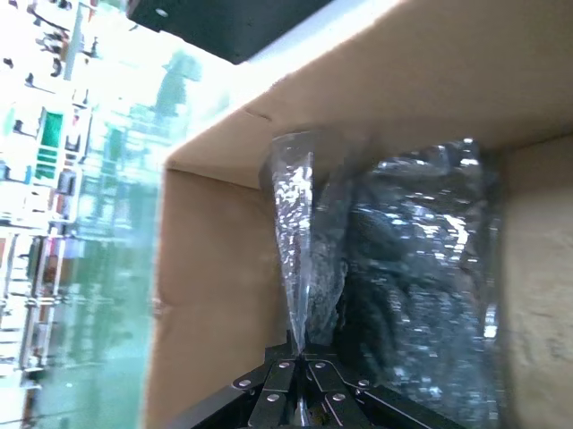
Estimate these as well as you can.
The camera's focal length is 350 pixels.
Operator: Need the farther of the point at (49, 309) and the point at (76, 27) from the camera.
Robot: The point at (49, 309) is deeper.
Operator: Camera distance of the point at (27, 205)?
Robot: Estimated at 513cm.
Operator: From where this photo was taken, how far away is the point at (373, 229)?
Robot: Close to 25cm.
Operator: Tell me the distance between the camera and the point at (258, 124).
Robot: Close to 20cm.
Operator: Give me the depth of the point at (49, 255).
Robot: The point at (49, 255) sits about 530cm away.
